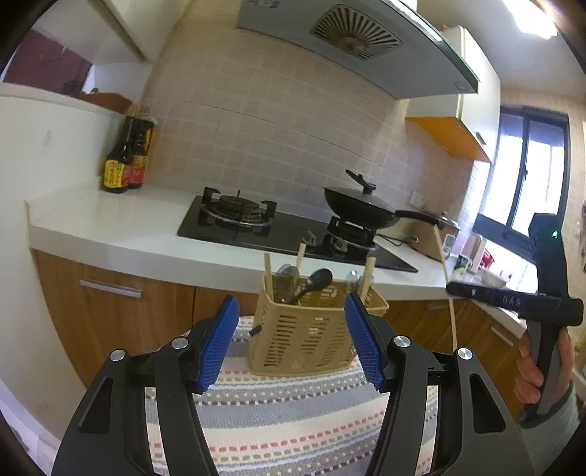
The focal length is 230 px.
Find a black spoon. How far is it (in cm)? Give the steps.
Position in the image: (320, 280)
Endpoints: (294, 296), (331, 272)
Apparent span = sqrt((331 - 294)**2 + (296 - 272)**2) = 44 px
Actual span ~ 6.2 cm
Depth = focal length * actual span / apparent span = 230 * 6.2 / 44 = 32.4 cm
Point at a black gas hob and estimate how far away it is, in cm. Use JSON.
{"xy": [226, 220], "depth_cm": 56.5}
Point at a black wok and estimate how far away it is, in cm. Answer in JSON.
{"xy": [359, 207], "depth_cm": 69.1}
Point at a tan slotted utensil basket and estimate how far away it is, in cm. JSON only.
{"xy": [306, 339], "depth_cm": 28.5}
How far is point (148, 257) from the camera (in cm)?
31.5
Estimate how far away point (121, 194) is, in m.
0.528
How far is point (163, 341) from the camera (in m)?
0.399
